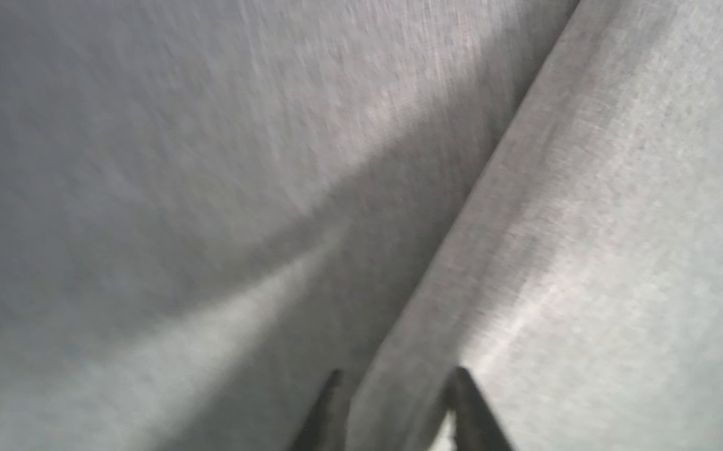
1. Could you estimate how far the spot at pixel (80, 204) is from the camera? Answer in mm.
107 mm
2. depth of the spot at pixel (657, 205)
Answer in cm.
11.4 cm
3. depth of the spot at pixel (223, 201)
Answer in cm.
11.4 cm
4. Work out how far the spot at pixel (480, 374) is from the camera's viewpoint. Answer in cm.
11.7 cm
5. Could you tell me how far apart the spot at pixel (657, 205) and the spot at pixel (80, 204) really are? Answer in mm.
180 mm
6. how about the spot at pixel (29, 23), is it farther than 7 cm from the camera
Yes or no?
yes
